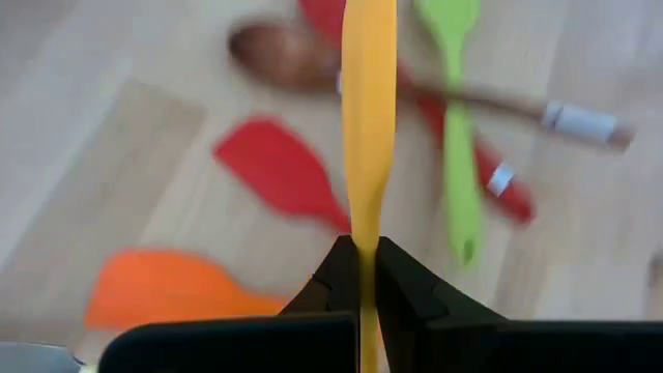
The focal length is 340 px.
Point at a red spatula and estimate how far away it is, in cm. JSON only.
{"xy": [267, 156], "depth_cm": 17.5}
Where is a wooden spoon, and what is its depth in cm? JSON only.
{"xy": [286, 57], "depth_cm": 18.1}
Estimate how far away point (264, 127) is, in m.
0.180
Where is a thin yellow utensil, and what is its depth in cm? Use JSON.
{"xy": [376, 46], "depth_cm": 8.6}
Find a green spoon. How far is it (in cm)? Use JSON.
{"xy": [450, 16], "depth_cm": 20.5}
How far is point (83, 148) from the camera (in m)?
0.166
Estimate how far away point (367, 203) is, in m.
0.091
